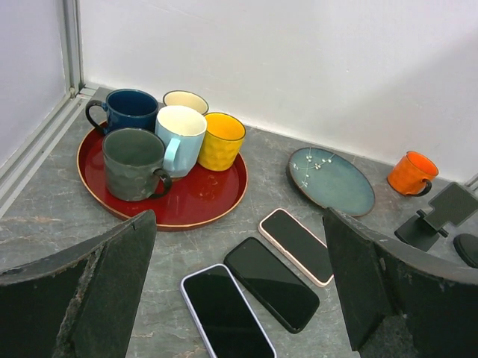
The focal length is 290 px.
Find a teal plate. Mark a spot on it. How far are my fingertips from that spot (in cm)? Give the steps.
Where the fingertips would meet: pixel (239, 216), depth ≈ 14.9 cm
Teal plate: pixel (326, 178), depth ≈ 67.7 cm
Ahead = object depth - fingertip depth = 67.7 - 14.9 = 52.8 cm
Right of the fingertips ≈ 19.3 cm
Down from the fingertips ≈ -2.2 cm
Straight-line distance = √(ahead² + right² + down²) = √(52.8² + 19.3² + (-2.2)²) = 56.3 cm
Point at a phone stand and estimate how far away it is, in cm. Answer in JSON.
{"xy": [453, 204], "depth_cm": 57.5}
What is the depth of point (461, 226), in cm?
73.5
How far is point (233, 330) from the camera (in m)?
0.376
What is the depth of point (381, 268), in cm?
8.8
